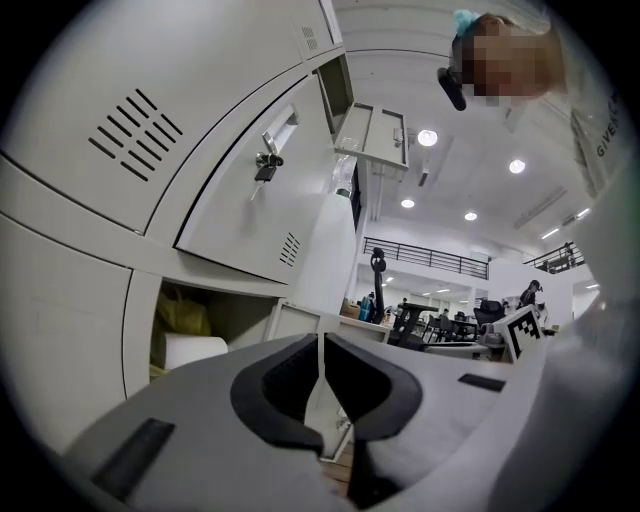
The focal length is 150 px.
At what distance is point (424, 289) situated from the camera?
5279 mm

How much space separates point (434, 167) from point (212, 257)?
5.571m

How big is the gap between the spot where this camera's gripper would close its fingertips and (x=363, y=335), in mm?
243

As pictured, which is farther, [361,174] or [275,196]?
[361,174]

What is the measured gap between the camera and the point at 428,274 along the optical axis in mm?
5263

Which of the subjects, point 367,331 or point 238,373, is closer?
point 238,373

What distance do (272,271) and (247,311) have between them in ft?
0.627

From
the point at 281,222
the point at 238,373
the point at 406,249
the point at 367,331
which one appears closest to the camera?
the point at 238,373

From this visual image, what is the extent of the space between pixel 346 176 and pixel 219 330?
32.13 inches

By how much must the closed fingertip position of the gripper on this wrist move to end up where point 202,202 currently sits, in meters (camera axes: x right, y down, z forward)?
(-0.130, -0.109, 0.017)

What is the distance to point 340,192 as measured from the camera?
63.9cm

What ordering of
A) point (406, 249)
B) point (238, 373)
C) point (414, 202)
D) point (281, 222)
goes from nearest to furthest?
point (238, 373)
point (281, 222)
point (414, 202)
point (406, 249)

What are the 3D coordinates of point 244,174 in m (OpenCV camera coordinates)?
(-0.094, -0.100, 0.160)

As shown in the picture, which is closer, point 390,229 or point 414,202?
point 414,202

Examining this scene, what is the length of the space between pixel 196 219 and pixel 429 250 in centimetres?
696.3

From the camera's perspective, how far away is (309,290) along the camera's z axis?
0.415 m

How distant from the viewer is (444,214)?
4.883m

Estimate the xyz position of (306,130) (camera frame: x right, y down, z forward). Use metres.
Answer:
(-0.030, -0.260, 0.258)

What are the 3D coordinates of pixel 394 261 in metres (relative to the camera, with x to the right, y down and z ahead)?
(2.963, 0.224, 5.729)

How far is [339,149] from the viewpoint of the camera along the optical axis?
0.448m

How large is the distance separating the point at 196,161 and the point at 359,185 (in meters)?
5.623

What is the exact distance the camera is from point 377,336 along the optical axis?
29.8cm

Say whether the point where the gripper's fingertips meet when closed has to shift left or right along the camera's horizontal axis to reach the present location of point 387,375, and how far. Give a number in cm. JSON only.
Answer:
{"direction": "right", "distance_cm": 2.0}

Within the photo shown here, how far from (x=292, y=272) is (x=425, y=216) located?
22.285ft

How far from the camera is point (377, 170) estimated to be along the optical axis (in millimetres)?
4419

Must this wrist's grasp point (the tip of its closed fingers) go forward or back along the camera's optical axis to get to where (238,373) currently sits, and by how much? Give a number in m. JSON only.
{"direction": "back", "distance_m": 0.060}

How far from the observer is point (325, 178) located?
0.422 m
